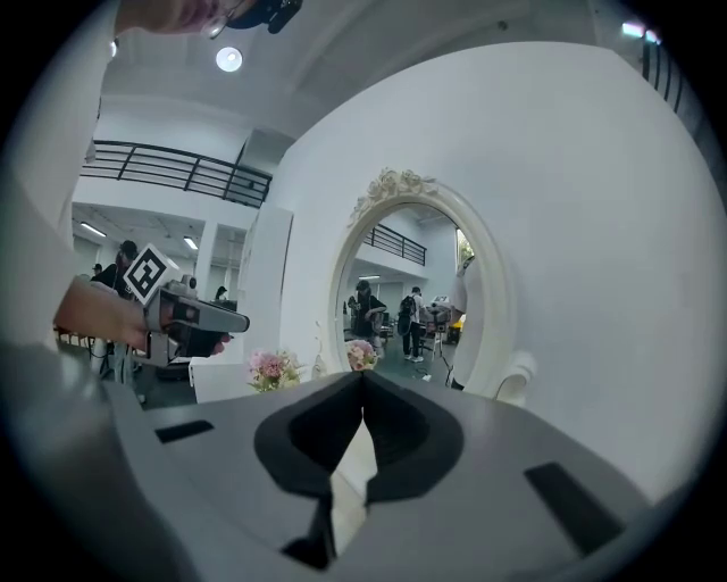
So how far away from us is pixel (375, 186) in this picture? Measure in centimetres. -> Around 41.7 cm.
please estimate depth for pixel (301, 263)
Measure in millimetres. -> Around 887 mm.
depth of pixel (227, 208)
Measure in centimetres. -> The camera is 240.5 cm from pixel (227, 208).
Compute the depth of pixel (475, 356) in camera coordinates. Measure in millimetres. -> The camera is 256 mm from pixel (475, 356).
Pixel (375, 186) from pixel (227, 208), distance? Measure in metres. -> About 3.358 m, straight-line.
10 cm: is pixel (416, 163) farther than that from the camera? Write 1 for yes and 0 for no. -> 1
